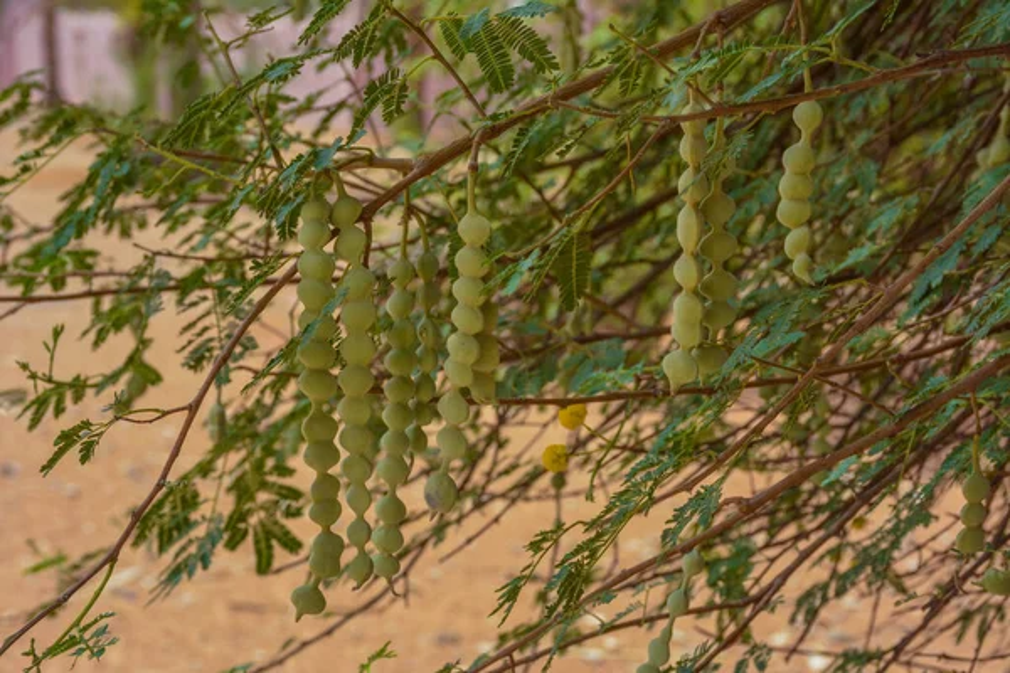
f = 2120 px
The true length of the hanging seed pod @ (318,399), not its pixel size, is 0.155 m.
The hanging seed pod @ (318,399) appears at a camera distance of 0.807 m.
